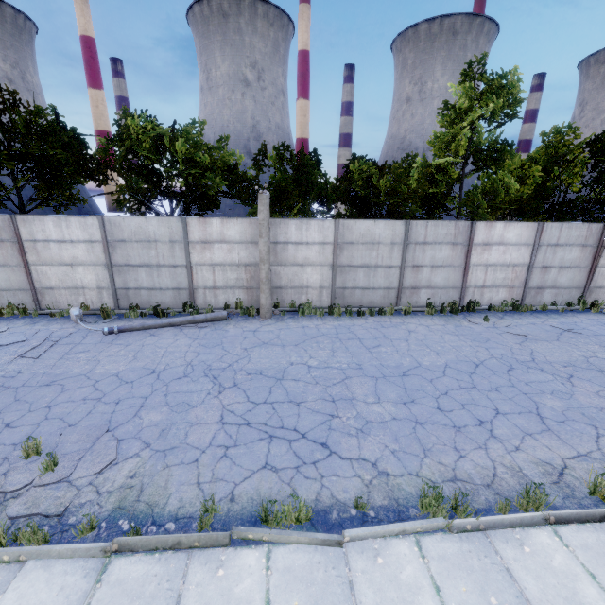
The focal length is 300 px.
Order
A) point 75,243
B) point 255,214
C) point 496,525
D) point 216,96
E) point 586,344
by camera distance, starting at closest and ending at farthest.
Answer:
point 496,525 → point 586,344 → point 75,243 → point 255,214 → point 216,96

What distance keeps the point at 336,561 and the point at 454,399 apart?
15.3ft

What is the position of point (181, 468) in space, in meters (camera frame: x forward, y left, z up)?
(5.15, 2.07, -2.83)

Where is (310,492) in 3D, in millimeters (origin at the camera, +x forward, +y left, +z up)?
(4758, -126, -2996)

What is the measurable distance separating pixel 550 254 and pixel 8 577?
59.0 ft

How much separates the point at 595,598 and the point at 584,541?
780 millimetres

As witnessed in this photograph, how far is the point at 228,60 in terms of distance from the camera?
65.3m

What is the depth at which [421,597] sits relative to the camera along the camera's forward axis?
11.5 feet

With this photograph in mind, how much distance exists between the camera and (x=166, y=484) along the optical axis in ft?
15.9

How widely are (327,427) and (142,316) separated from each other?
9.00 m

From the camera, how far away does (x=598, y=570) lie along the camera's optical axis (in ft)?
12.5

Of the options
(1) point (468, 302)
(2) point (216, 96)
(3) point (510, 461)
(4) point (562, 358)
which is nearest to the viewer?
(3) point (510, 461)

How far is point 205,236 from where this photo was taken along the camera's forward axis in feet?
38.7

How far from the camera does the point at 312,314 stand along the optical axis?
40.5 ft

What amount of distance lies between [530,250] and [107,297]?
17.9m

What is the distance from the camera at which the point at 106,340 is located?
32.0ft

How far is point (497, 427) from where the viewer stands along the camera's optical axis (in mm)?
6238

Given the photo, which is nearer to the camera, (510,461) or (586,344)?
(510,461)

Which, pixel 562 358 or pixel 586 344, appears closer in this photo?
pixel 562 358

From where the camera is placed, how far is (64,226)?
11266mm

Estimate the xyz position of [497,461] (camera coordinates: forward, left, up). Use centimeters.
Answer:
(541, -349, -285)

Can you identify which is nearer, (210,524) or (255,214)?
(210,524)

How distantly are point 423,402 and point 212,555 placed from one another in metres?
5.13
